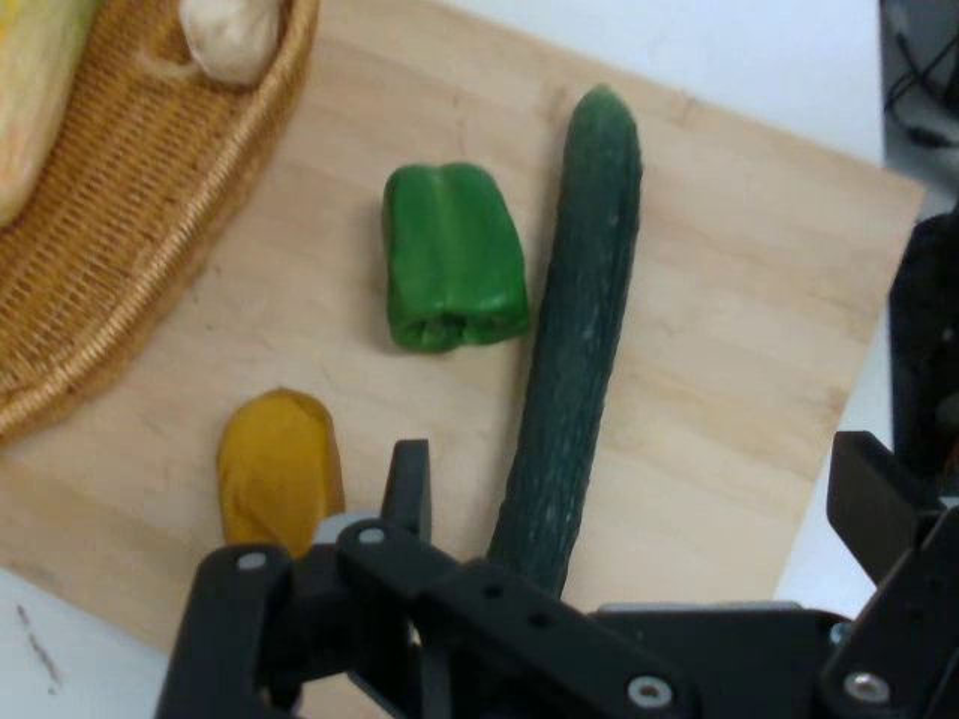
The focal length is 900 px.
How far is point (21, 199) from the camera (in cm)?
43.4
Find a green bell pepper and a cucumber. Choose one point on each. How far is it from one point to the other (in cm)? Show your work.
Green bell pepper: at (454, 253), depth ≈ 38.6 cm
Cucumber: at (597, 220), depth ≈ 41.7 cm
Offset in the image plane ≈ 6.7 cm
Depth offset = 41.7 - 38.6 = 3.1 cm
Straight-line distance = sqrt(offset in the image plane^2 + depth offset^2) = sqrt(6.7^2 + 3.1^2) = 7.4 cm
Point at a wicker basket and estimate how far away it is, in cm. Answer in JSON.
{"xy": [158, 158], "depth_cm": 46.5}
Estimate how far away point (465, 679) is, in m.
0.113
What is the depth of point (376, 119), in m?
0.477
